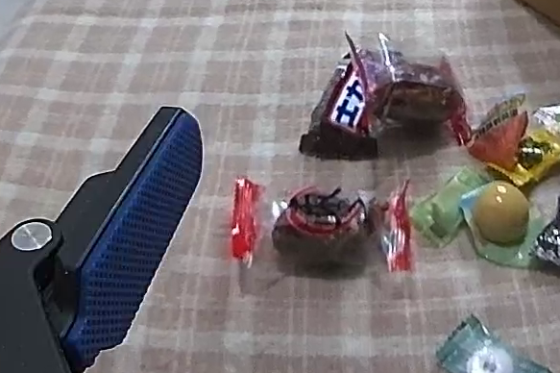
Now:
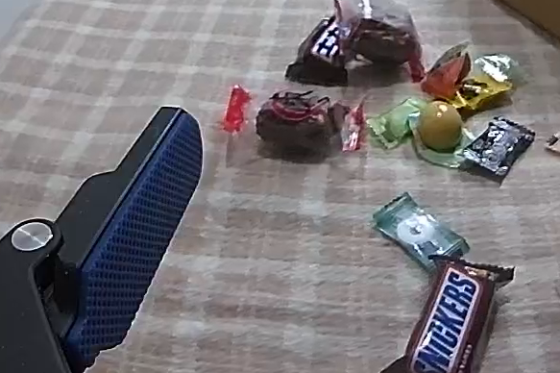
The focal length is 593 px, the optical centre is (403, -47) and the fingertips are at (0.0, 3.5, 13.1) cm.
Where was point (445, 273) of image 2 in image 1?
out of view
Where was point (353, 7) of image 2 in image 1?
[377, 65]
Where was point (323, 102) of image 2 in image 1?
[356, 207]
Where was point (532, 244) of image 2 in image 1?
out of view
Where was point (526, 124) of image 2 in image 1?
out of view
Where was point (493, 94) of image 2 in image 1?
[559, 159]
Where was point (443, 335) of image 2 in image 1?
out of view
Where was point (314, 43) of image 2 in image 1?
[332, 107]
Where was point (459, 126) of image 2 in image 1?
[524, 210]
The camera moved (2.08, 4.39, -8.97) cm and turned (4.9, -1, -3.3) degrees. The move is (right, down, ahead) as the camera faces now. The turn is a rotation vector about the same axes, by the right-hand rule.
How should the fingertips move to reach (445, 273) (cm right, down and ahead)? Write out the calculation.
Match in image 1: out of view, so can't triangulate
Depth ≈ 22.4 cm
Right of the camera ≈ 1.8 cm
Down from the camera ≈ 13.5 cm
Offset = (right, down, depth) − fingertips = (1.8, 13.5, 22.4) − (0.0, 3.5, 13.1) = (1.8, 10.0, 9.3) cm
If I closed now, would that point be between the fingertips? no
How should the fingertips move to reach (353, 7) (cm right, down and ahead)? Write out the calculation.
Match in image 1: (377, 65)
Lens distortion: small
Without the rotation = (377, 65) rotated by (-4.9, 1, 3.3) degrees = (379, 117)
Shift in y = 117 − 7 = 110 px
Pixels from centre = 117 − (-47) = 164 px
Depth = (focal length × move down − pixels from centre × move ahead) ÷ shift = (593 × 4.39 − 164 × (-8.97)) ÷ 110 = (2603.27 − (-1471.08)) ÷ 110 = 4074.35 ÷ 110 = 37.0 cm
Right of the camera = (x − centre x) × depth ÷ focal length = (353 − 403) × 37.0 ÷ 593 = -3.1 cm
Down from the camera = (y − centre y) × depth ÷ focal length = (7 − (-47)) × 37.0 ÷ 593 = 3.4 cm
Offset = (right, down, depth) − fingertips = (-3.1, 3.4, 37.0) − (0.0, 3.5, 13.1) = (-3.1, -0.1, 23.9) cm
If I closed now, would that point be between the fingertips? no
